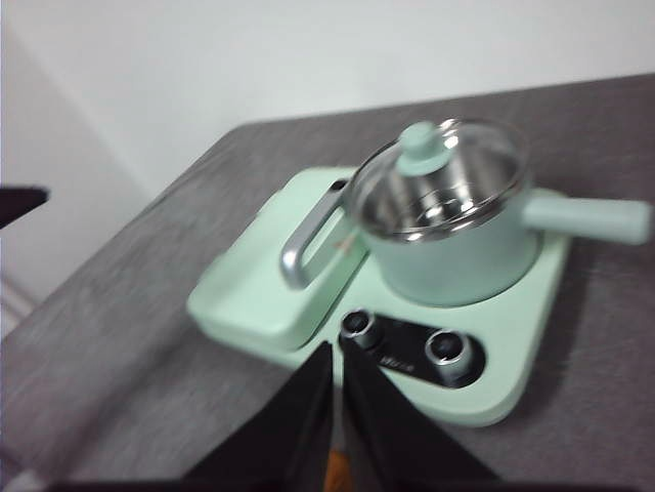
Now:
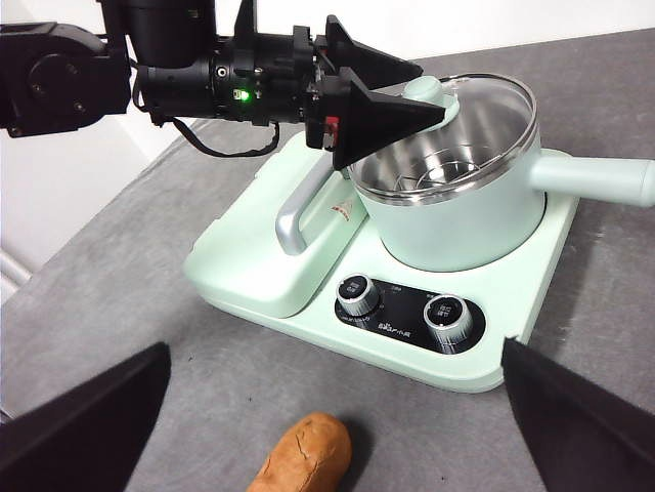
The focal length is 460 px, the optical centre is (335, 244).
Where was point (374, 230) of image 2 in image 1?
[374, 266]
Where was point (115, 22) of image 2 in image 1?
moved
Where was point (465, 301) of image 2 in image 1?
[466, 336]
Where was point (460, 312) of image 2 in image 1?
[461, 346]
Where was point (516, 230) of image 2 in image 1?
[513, 266]
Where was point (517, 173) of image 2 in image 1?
[510, 213]
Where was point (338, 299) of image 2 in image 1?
[341, 333]
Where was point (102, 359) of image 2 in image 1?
[103, 394]
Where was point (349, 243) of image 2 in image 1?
[351, 278]
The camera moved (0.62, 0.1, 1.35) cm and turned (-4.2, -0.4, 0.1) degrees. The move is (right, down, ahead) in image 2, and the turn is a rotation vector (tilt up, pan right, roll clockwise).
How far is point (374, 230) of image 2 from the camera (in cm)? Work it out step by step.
Same point in image 1: (374, 266)
Lens distortion: small
With the camera's turn undone = (374, 266) rotated by (4.2, 0.4, -0.1) degrees = (377, 232)
Parallax in x = 377 - 374 = 3 px, too small to triangulate
Estimated depth ≈ 46.3 cm
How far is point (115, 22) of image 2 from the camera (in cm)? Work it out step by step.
Same point in image 1: it moved, so can't triangulate
Estimated depth ≈ 28.0 cm
